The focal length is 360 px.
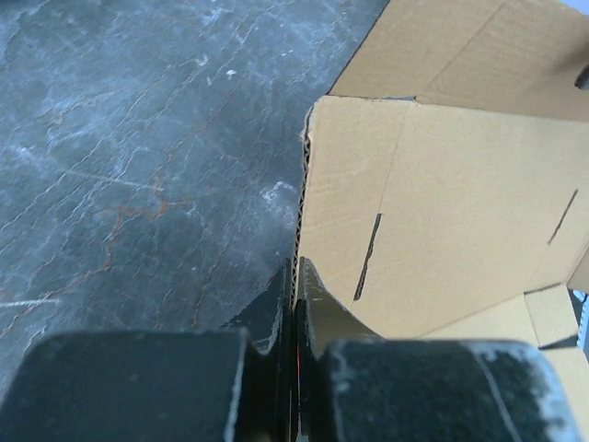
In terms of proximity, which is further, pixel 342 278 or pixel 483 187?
pixel 483 187

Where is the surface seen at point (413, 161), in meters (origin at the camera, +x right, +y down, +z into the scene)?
(0.062, -0.033, 0.198)

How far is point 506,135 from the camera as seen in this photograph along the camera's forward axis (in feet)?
0.772

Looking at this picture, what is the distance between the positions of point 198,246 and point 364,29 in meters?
0.324

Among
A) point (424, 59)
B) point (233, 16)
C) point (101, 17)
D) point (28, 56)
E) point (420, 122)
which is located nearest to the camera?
point (424, 59)

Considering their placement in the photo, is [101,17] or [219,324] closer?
[219,324]

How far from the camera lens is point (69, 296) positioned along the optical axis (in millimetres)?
199

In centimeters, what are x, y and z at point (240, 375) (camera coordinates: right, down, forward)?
(-0.6, 1.5, 3.5)

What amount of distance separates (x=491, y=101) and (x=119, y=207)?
9.19 inches

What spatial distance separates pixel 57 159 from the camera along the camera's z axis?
217 millimetres

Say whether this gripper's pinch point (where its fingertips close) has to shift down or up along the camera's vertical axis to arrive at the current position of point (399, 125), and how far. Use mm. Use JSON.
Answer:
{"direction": "up", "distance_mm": 67}

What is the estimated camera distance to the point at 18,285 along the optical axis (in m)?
0.189

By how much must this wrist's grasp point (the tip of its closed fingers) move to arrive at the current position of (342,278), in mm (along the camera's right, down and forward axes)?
(26, 13, 56)

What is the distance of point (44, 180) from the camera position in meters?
0.210

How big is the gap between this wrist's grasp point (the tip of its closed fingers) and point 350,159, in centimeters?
5.7

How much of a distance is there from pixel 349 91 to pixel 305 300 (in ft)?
0.317

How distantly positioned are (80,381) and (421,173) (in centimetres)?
20.1

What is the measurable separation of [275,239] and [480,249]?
0.160 metres

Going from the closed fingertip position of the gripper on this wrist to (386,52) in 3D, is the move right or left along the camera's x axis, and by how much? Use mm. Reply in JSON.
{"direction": "right", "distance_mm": 36}

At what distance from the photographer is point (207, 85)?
285 millimetres

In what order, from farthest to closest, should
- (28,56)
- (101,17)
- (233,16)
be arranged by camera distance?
(233,16) > (101,17) > (28,56)

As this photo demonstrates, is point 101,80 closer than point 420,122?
No

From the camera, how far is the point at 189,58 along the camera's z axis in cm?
28.4

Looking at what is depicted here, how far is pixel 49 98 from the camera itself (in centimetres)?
22.4

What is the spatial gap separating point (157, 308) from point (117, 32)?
0.201 m

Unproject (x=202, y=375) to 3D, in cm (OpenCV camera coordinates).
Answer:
(-0.9, 1.3, 3.2)

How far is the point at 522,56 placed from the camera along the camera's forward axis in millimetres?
177
